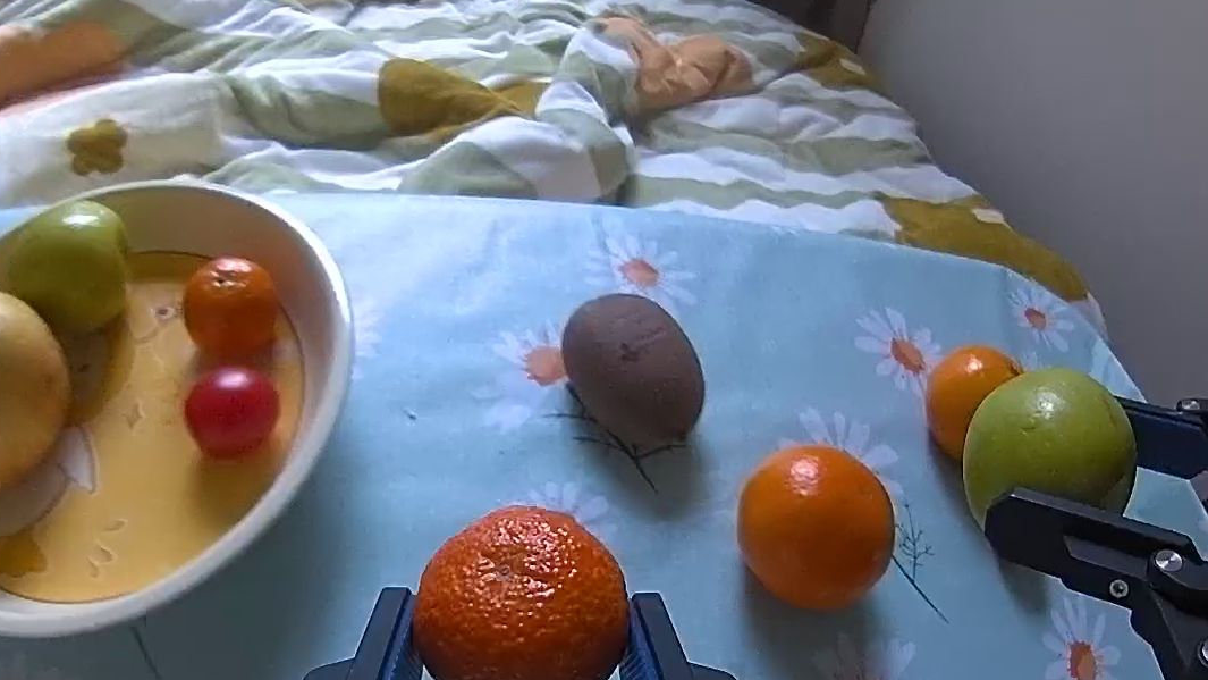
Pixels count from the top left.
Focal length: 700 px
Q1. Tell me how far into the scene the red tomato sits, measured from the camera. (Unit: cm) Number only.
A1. 21.2

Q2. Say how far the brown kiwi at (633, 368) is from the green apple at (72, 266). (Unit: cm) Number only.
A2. 21.1

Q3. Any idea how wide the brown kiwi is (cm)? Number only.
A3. 4.7

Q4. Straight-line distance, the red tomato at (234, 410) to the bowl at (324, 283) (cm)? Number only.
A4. 5.9

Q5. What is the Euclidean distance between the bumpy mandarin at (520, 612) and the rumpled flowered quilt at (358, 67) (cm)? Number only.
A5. 69.9

